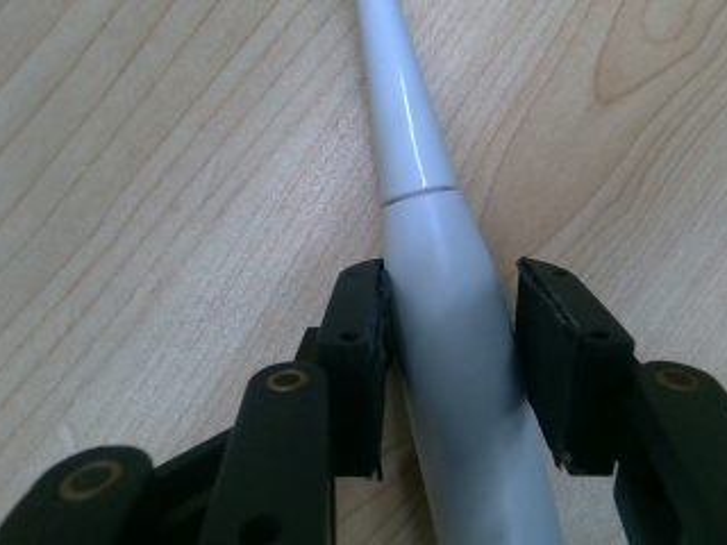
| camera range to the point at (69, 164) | 11 centimeters |
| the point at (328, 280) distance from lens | 11 centimeters |
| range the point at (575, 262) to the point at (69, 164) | 12 centimeters |
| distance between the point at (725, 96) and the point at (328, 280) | 11 centimeters |
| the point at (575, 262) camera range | 11 centimeters |
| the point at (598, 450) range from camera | 7 centimeters |
